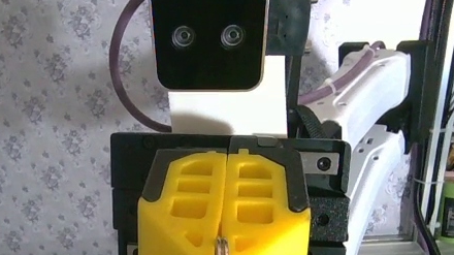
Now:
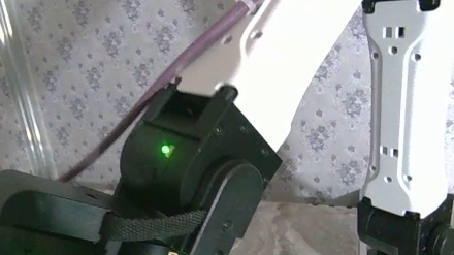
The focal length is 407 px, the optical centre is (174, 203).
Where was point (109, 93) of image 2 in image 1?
out of view
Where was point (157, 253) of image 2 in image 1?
moved
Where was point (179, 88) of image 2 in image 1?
moved
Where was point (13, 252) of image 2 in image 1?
moved
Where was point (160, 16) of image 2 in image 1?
[26, 86]
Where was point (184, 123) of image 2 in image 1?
moved
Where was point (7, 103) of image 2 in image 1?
out of view
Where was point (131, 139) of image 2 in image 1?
moved
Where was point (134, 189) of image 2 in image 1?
moved
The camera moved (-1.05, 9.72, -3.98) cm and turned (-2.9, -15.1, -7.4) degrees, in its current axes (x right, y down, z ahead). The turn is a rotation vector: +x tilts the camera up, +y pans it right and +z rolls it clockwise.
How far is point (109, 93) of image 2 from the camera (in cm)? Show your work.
Same point in image 1: out of view, so can't triangulate
Depth by eye ≈ 87.5 cm
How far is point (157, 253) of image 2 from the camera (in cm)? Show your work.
Same point in image 1: it moved, so can't triangulate
Depth by eye ≈ 21.0 cm
